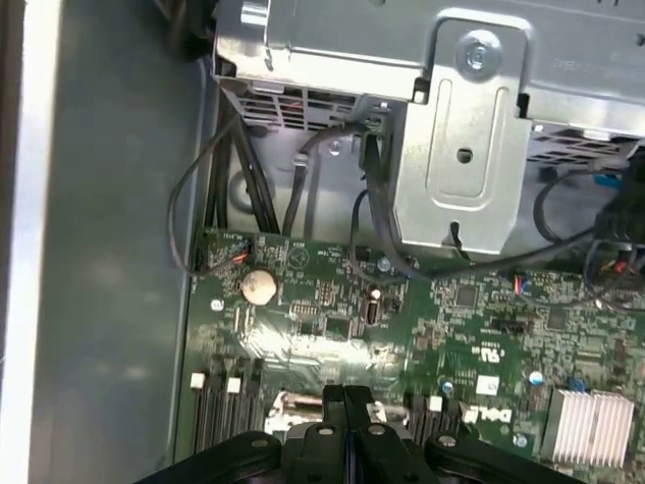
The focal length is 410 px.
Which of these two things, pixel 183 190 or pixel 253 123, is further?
pixel 253 123

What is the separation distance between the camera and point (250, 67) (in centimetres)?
14.8

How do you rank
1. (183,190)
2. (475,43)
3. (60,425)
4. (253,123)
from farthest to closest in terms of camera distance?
1. (253,123)
2. (183,190)
3. (475,43)
4. (60,425)

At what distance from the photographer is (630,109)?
15.7cm

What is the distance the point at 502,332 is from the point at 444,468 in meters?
0.165

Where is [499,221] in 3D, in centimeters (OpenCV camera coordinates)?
(6.9, -0.8, 15.8)

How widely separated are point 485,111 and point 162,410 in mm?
219

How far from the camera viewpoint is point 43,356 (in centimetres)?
9.9

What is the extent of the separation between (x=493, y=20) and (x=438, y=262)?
0.133m

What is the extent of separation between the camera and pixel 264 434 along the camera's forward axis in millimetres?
107

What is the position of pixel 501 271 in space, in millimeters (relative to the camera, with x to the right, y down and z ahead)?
(109, 18, 244)

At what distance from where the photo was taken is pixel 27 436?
90 mm

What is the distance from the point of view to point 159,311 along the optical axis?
19.9cm

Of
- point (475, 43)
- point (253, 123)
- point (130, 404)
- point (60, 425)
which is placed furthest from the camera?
point (253, 123)

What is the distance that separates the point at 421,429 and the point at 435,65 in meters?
0.205

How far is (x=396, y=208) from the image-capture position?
0.156 metres

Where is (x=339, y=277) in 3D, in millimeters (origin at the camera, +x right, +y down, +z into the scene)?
(10, 21, 242)

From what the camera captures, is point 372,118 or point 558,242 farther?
point 558,242

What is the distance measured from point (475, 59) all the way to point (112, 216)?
0.463 feet

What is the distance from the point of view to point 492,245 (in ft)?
0.521

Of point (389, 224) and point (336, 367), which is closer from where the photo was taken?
point (389, 224)

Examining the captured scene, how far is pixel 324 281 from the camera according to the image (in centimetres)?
24.2

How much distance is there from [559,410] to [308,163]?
0.216m
